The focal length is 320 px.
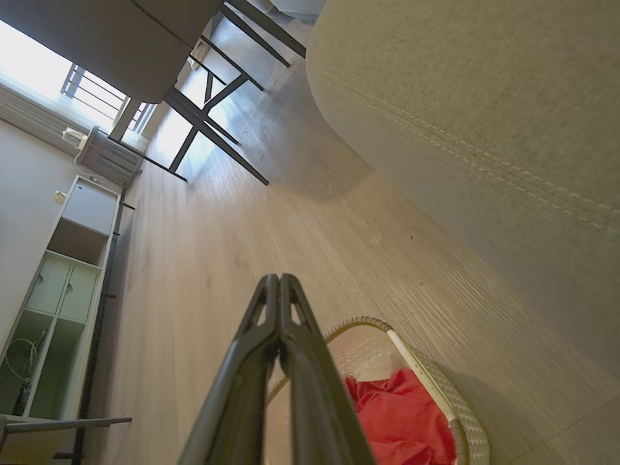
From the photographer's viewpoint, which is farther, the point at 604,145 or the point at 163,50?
the point at 163,50

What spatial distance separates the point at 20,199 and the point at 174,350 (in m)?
2.480

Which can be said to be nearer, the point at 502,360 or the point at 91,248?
the point at 502,360

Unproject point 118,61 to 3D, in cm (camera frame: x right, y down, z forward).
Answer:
(-48.7, -43.7, 76.0)

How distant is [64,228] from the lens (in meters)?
2.035

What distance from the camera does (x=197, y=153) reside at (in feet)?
6.297

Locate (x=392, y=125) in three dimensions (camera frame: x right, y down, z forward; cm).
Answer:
(6.8, -9.0, 27.6)

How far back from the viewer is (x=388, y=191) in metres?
0.699

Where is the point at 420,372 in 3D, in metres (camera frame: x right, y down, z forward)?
(0.114, 0.147, 0.346)

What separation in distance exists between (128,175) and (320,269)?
344.1 centimetres

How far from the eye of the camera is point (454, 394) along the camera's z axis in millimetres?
398

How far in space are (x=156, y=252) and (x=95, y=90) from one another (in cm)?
269.5

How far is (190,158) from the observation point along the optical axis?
2.014 m

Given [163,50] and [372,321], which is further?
[163,50]

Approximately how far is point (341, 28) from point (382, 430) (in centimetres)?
50.5

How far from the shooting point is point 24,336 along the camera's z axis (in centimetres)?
148.4

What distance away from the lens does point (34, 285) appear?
1.529 m

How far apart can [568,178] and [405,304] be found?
425mm

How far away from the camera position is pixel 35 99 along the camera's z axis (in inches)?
114.95

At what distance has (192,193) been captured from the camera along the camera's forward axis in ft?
5.533

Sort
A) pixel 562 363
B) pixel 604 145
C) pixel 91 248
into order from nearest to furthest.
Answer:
pixel 604 145, pixel 562 363, pixel 91 248

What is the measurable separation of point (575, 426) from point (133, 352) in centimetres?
158.4

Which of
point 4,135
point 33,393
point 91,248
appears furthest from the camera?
point 4,135
